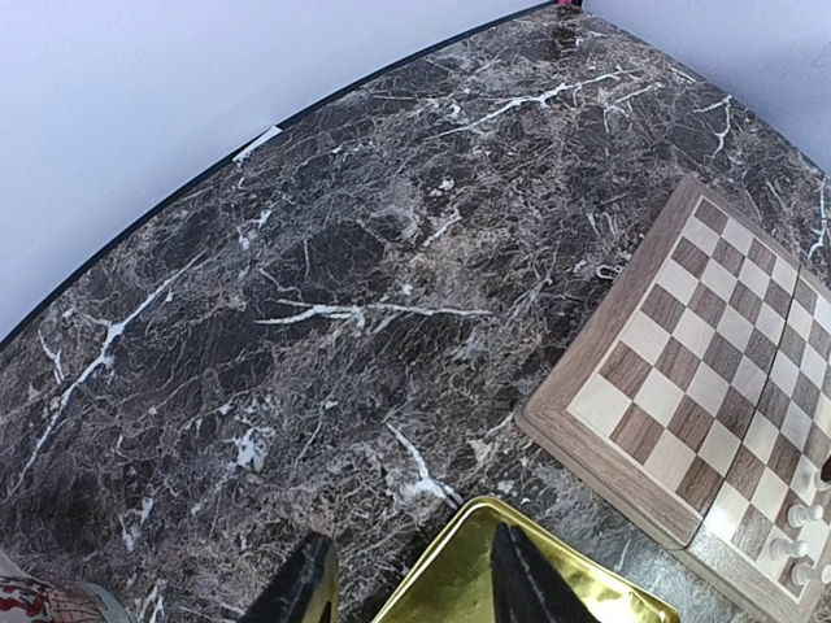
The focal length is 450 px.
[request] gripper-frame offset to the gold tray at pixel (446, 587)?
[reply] right: 0.022 m, down: 0.157 m and forward: 0.083 m
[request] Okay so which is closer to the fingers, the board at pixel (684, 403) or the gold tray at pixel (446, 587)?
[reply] gold tray
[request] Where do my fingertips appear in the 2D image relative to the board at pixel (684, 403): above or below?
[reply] below
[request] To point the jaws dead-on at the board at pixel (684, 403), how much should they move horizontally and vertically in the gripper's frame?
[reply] right: 0.183 m and down: 0.070 m
